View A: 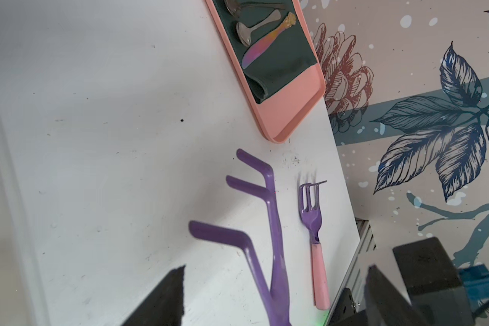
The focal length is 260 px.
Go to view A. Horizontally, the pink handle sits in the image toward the right.
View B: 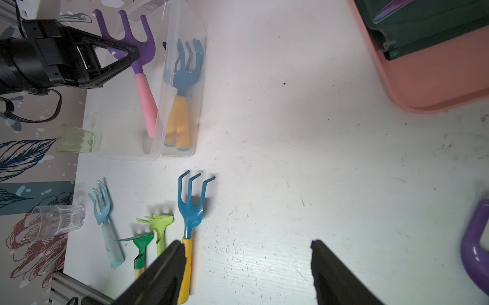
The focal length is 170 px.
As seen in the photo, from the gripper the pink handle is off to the left.
